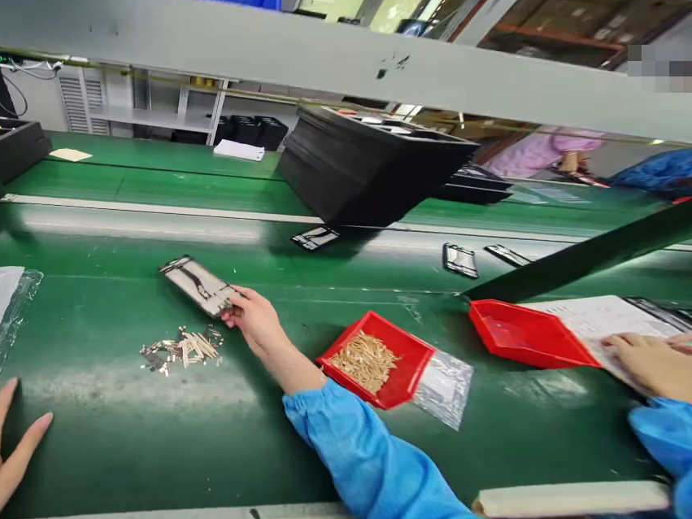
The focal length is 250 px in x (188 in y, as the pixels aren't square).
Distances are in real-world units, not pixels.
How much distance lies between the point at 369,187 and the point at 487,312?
1.441 feet

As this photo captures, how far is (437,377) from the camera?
610mm

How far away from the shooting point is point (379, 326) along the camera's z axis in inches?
21.62

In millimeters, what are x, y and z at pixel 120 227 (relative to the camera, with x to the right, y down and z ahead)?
(-477, -94, 443)

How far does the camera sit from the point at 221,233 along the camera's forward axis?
2.000ft

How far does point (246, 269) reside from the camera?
0.563 metres

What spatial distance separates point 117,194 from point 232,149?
2.282ft

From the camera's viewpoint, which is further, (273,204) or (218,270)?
(273,204)

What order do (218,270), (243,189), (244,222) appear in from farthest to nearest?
(243,189), (244,222), (218,270)

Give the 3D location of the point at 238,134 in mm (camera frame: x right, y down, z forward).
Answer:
(-792, -1459, 2064)

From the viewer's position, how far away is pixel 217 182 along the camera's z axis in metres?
0.808

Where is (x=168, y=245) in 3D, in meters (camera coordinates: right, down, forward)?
(-0.364, -0.039, 0.491)

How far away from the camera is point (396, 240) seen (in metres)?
0.987

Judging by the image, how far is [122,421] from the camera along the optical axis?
24.9cm

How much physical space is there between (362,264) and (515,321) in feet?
1.015

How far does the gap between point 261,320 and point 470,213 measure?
1296 mm

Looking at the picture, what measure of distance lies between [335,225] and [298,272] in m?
0.306

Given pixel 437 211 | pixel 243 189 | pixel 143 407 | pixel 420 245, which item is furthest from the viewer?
pixel 437 211

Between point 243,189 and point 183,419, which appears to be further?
point 243,189

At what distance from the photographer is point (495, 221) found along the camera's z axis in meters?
1.492

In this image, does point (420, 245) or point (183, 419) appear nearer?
point (183, 419)

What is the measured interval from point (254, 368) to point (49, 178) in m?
0.853

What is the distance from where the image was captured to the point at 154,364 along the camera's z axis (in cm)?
31.3
